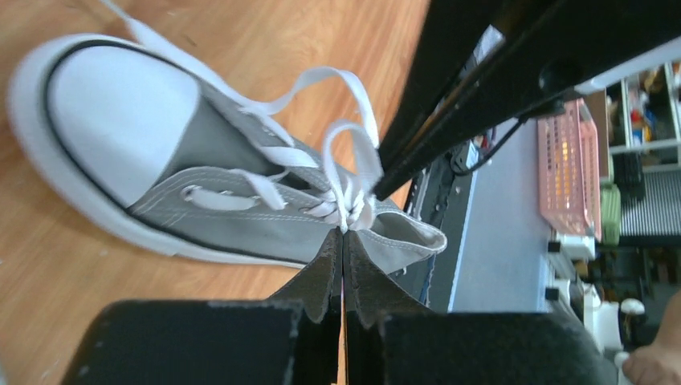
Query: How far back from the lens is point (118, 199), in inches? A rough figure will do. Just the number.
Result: 6
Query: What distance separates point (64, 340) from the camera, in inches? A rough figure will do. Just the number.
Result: 6
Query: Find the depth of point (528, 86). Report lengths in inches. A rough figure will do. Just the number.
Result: 3
